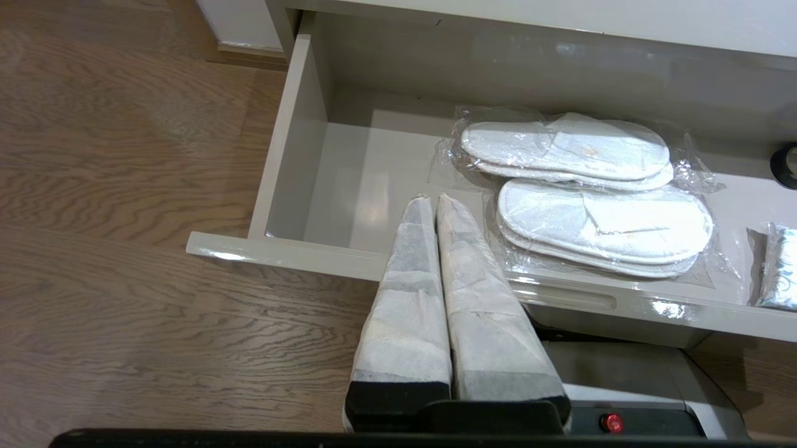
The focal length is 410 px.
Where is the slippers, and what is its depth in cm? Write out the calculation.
Position in the image: (598, 198)
Opposite edges: (502, 225), (711, 233)
Apparent size = sqrt((711 - 502)**2 + (233 - 225)**2) = 209 px
Actual size ~ 26.2 cm
Distance from the camera = focal length * actual size / apparent size = 410 * 26.2 / 209 = 51.4 cm
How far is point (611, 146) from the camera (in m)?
0.53
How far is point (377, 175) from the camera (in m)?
0.58
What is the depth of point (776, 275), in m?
0.51
